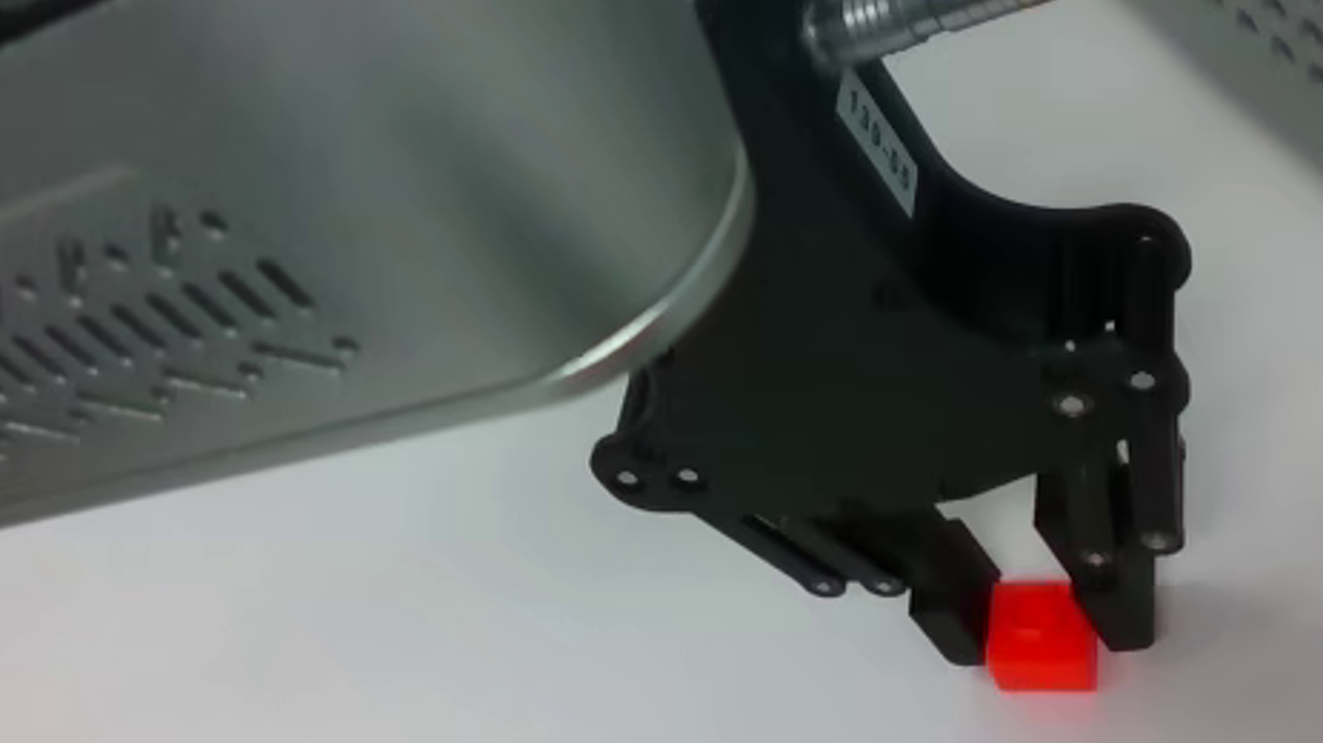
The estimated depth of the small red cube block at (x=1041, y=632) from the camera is 11 inches.
